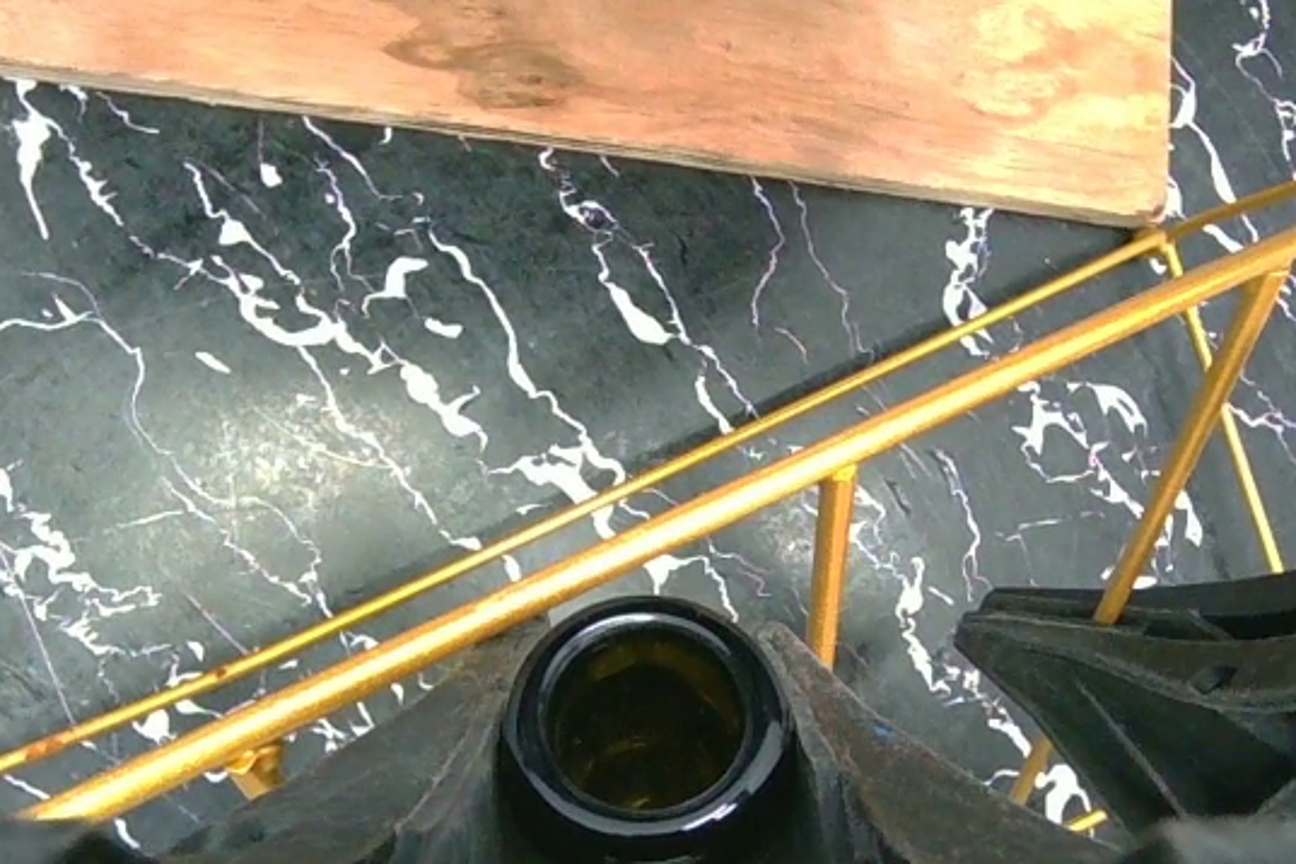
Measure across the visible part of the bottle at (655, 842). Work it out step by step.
Physical size: about 2.6 cm
Endpoints: (529, 842), (768, 842)
Size in pixels = 768 - 529 = 239 px
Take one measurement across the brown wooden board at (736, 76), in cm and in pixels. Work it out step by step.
Physical size: about 38.6 cm
Endpoints: (30, 76), (1166, 76)
Size in pixels = 1166 - 30 = 1136 px
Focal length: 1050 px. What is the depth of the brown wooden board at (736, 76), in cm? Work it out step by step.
Distance from the camera = focal length * physical size / size in pixels = 1050 * 38.6 / 1136 = 35.7 cm
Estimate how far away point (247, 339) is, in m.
0.31
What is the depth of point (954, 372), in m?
0.38
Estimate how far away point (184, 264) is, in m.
0.31
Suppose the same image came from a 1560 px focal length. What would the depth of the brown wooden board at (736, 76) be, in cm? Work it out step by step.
Distance from the camera = focal length * physical size / size in pixels = 1560 * 38.6 / 1136 = 53.0 cm
